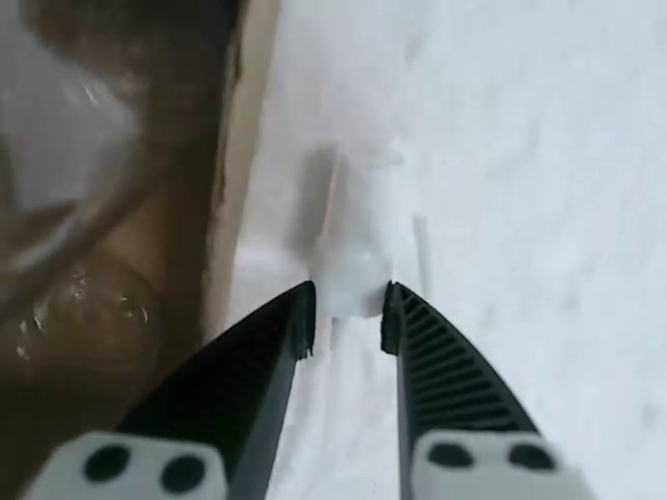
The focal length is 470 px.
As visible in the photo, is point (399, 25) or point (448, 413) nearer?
point (448, 413)

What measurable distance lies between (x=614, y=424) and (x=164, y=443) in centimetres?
16.6

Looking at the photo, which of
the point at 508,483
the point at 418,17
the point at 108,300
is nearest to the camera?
the point at 508,483

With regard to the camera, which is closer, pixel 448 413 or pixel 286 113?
pixel 448 413

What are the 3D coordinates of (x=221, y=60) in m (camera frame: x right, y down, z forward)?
(-0.034, -0.052, 0.129)

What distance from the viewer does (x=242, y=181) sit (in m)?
0.143

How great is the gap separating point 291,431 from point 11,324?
106mm

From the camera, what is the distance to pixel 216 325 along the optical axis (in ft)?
0.534

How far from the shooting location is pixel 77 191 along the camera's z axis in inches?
5.65

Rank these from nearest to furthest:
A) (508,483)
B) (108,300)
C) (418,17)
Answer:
(508,483) < (418,17) < (108,300)

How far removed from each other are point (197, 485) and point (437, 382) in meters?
0.050

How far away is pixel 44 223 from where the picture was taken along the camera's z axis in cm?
14.8

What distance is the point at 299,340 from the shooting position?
0.126 m

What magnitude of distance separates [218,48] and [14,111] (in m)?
0.061

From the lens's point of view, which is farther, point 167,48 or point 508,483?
point 167,48

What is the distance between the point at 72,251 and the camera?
5.94 inches

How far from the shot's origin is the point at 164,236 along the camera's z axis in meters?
0.149

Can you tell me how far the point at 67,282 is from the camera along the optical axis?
0.156 metres

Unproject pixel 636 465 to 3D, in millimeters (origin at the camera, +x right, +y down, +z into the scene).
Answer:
(114, 84, 183)

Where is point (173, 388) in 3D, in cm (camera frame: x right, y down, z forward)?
(-3.4, 2.8, 9.4)

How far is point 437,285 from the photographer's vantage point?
0.506 ft

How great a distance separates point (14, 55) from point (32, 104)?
0.013 meters

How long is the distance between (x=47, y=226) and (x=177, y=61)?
0.221 ft
